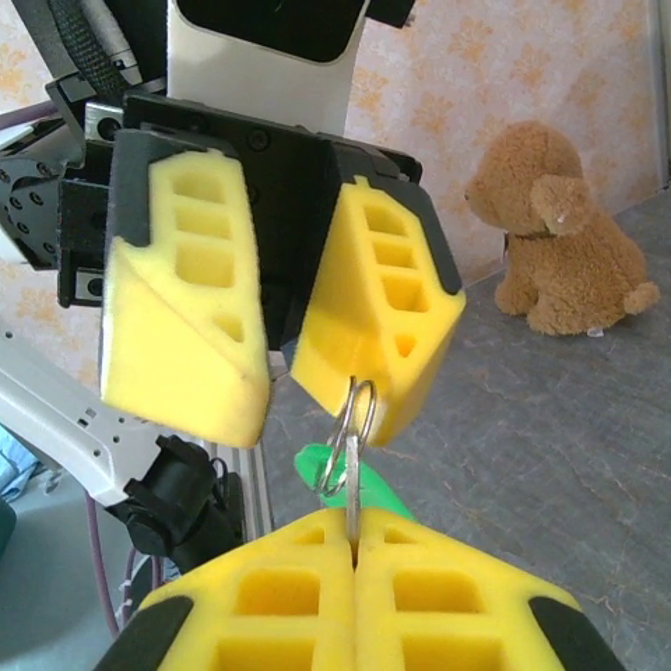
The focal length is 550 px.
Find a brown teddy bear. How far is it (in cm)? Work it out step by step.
Position in the image: (575, 276)
Endpoints: (488, 151), (601, 328)
Size in pixels = √((601 - 488)² + (328 - 151)²) = 210 px
Physical size ≈ 22.2 cm
Distance from the camera = focal length × physical size / size in pixels = 550 × 22.2 / 210 = 58.1 cm
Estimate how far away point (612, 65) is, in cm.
73.2
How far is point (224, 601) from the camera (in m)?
0.064
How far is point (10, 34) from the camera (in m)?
0.559
